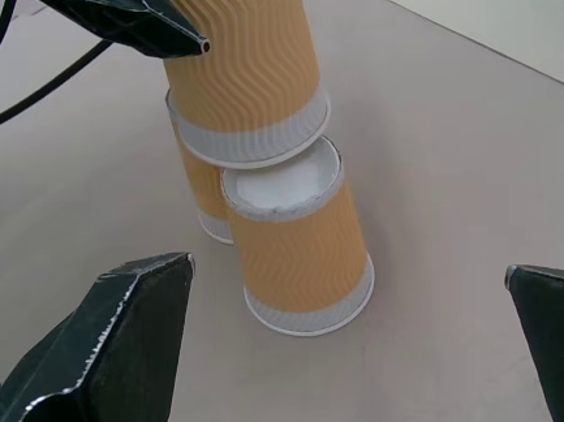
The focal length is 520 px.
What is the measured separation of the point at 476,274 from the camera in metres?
0.27

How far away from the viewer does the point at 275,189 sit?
8.43 inches

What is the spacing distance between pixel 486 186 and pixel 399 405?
146mm

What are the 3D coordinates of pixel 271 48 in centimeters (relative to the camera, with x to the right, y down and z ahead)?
(-0.4, -5.9, 19.1)

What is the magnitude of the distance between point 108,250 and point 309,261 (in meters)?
0.16

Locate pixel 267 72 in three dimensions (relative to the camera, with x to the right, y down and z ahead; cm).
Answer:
(-0.5, -5.1, 19.4)

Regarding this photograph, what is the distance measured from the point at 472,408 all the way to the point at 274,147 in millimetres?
146

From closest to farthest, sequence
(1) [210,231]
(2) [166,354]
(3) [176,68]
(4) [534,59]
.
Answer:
(2) [166,354], (3) [176,68], (1) [210,231], (4) [534,59]

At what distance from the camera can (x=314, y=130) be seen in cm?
21.7

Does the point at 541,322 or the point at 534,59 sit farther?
the point at 534,59

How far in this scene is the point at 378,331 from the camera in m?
0.26

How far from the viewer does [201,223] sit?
1.054 ft

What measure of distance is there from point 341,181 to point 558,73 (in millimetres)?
241

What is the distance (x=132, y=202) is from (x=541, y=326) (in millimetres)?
298

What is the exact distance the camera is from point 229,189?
0.22 meters

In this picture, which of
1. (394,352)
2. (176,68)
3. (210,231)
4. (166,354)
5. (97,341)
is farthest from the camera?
(210,231)

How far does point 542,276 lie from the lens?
86mm

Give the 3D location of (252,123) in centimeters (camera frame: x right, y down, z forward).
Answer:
(-1.1, -3.4, 20.4)

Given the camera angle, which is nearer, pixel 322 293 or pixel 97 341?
pixel 97 341

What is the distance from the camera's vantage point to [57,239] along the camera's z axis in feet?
1.10

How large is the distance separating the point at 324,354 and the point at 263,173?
0.10 meters

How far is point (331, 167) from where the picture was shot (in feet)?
0.71

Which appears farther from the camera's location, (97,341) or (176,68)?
(176,68)
